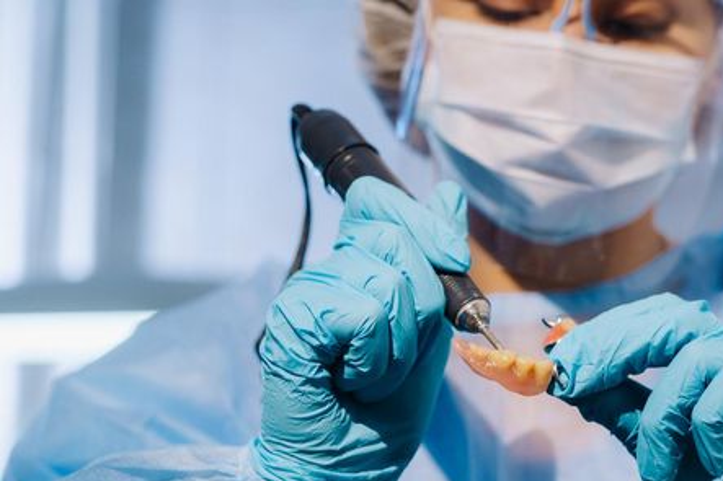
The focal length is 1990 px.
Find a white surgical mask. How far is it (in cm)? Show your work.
Location: (555, 127)
Opposite edges: (418, 101), (692, 154)
Apparent size = √((692 - 418)² + (154 - 101)²) = 279 px
Actual size ≈ 13.6 cm
Distance = focal length · actual size / apparent size = 1990 · 13.6 / 279 = 97.0 cm
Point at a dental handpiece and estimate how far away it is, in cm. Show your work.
Location: (358, 163)
Opposite edges: (299, 105), (501, 346)
Apparent size = √((501 - 299)² + (346 - 105)²) = 314 px
Actual size ≈ 13.1 cm
Distance = focal length · actual size / apparent size = 1990 · 13.1 / 314 = 83.0 cm
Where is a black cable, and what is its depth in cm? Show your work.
Location: (306, 202)
Opposite edges: (257, 353), (306, 108)
Apparent size = √((306 - 257)² + (353 - 108)²) = 250 px
Actual size ≈ 11.0 cm
Distance = focal length · actual size / apparent size = 1990 · 11.0 / 250 = 87.6 cm
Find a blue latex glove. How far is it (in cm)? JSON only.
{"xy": [361, 351], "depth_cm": 76.2}
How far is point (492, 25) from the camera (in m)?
0.978
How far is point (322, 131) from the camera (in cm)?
83.0
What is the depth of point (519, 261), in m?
0.996
